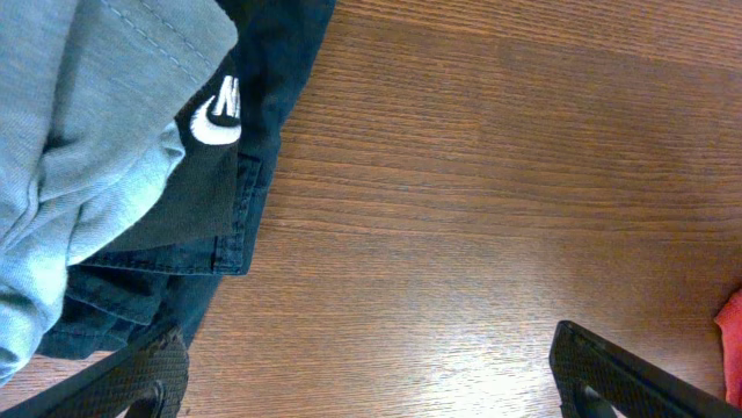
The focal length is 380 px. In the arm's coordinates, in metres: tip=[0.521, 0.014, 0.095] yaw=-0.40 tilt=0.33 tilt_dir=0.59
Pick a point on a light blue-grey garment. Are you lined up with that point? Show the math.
Light blue-grey garment: at (109, 59)
Where the gripper would land: (332, 239)
Error right in the image ≈ -0.061 m
Error up in the image ≈ 0.069 m
Image right, in the arm's axes = (cos(yaw), sin(yaw)) = (cos(-0.40), sin(-0.40)) = (0.921, -0.389)
Image up, in the arm's axes = (-sin(yaw), cos(yaw)) = (0.389, 0.921)
Move = error right × image right + error up × image up = -0.061 × (0.921, -0.389) + 0.069 × (0.389, 0.921) = (-0.029, 0.087) m
Target = tip + move = (0.521, 0.014) + (-0.029, 0.087) = (0.492, 0.101) m
Length of the move = √((-0.029)² + 0.087²) = 0.092 m
Lined up (within 0.02 m)? 0.092 ≥ 0.02, so no
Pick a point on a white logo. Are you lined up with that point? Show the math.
White logo: at (212, 134)
Where the gripper would land: (332, 239)
Error right in the image ≈ -0.046 m
Error up in the image ≈ 0.052 m
Image right, in the arm's axes = (cos(yaw), sin(yaw)) = (cos(-0.40), sin(-0.40)) = (0.921, -0.389)
Image up, in the arm's axes = (-sin(yaw), cos(yaw)) = (0.389, 0.921)
Move = error right × image right + error up × image up = -0.046 × (0.921, -0.389) + 0.052 × (0.389, 0.921) = (-0.022, 0.066) m
Target = tip + move = (0.521, 0.014) + (-0.022, 0.066) = (0.499, 0.080) m
Length of the move = √((-0.022)² + 0.066²) = 0.070 m
Lined up (within 0.02 m)? 0.070 ≥ 0.02, so no
